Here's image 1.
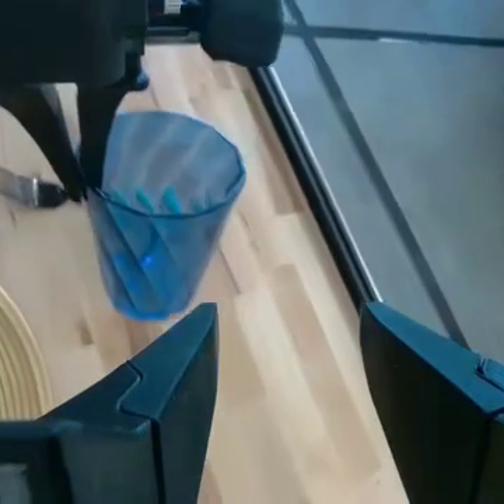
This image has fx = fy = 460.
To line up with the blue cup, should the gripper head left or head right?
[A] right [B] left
B
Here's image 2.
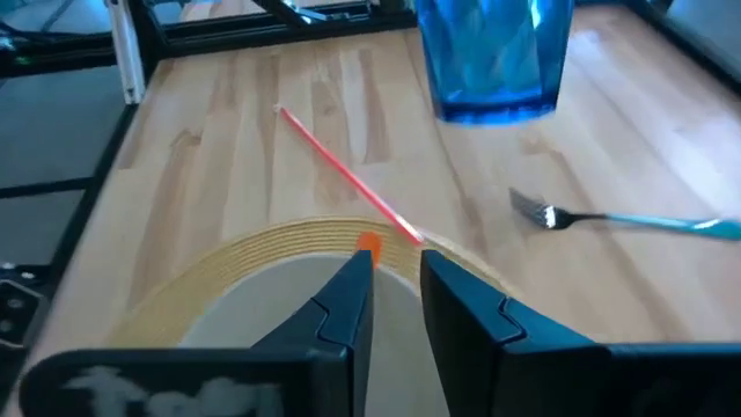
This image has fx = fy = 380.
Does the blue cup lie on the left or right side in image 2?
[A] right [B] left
A
